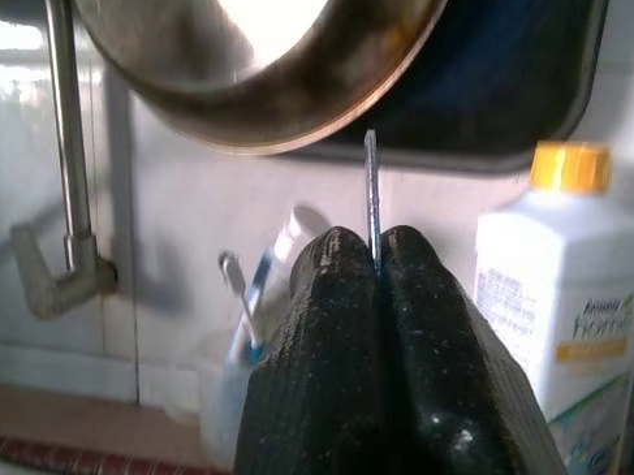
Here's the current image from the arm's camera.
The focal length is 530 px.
[INFO] range to the spot at <210, 16>: 29 centimeters
[INFO] camera depth of the spot at <150, 182>: 40 centimeters
[INFO] distance the spot at <210, 16> to the spot at <263, 143>: 8 centimeters
[INFO] shallower of the spot at <365, 17> and the spot at <54, 280>: the spot at <365, 17>
[INFO] the spot at <138, 39> distance from lens: 31 centimeters
[INFO] the spot at <138, 39> distance from the spot at <54, 280>: 17 centimeters
